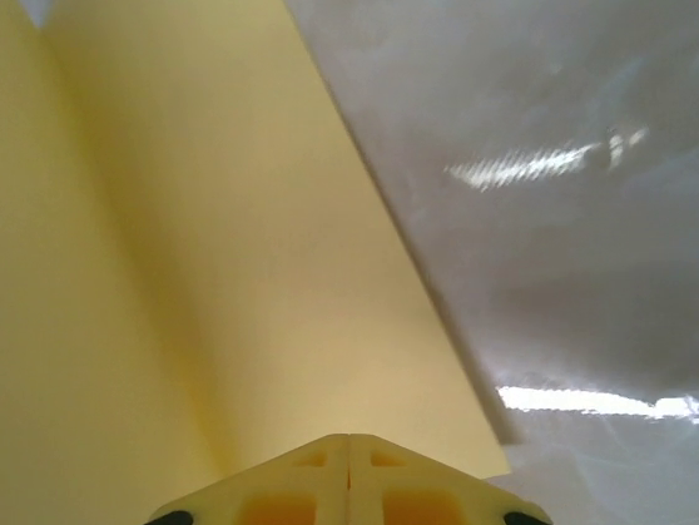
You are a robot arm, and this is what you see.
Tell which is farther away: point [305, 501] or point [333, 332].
I'd go with point [333, 332].

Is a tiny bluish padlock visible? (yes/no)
No

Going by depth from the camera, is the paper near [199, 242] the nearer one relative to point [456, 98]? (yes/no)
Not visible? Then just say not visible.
No

